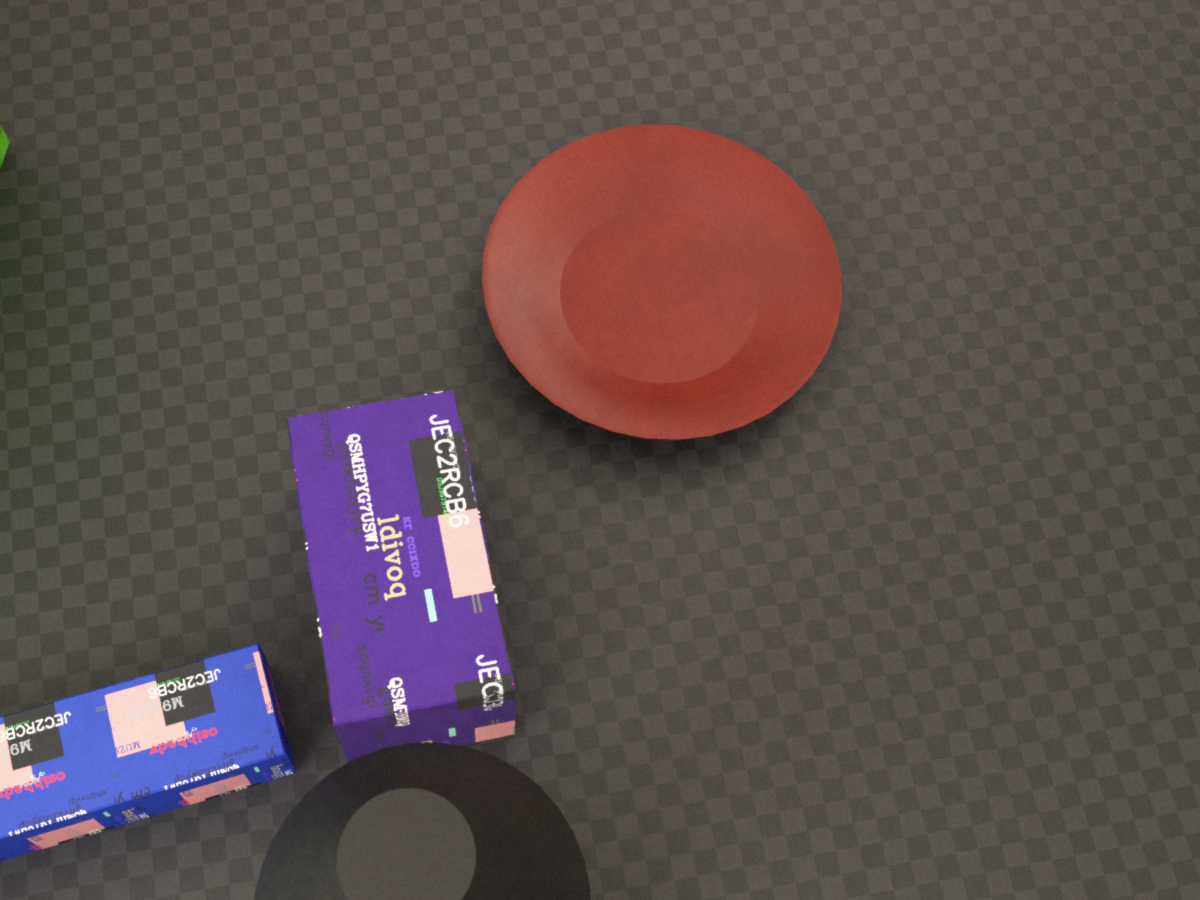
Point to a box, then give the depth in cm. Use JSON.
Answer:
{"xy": [401, 575], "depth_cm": 62.4}

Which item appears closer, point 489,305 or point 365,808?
point 365,808

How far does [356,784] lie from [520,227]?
0.394 meters

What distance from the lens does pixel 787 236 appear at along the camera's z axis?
2.503 ft

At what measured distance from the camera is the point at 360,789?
40.4cm

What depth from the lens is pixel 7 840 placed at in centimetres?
61.6

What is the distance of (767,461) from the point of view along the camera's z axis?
2.397ft

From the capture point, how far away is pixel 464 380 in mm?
739

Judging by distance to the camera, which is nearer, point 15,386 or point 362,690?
point 362,690

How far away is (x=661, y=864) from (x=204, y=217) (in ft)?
1.213

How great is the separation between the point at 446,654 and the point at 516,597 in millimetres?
90

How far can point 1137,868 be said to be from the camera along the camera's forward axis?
66.5 cm

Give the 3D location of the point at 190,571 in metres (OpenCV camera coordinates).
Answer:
(-0.177, 0.053, 0.695)

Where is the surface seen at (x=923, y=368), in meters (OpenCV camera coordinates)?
(0.152, -0.038, 0.754)

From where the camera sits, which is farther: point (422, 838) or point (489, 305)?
point (489, 305)

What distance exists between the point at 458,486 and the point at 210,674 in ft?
0.407

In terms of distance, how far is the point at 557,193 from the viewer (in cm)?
76.4

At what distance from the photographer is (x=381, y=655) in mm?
611
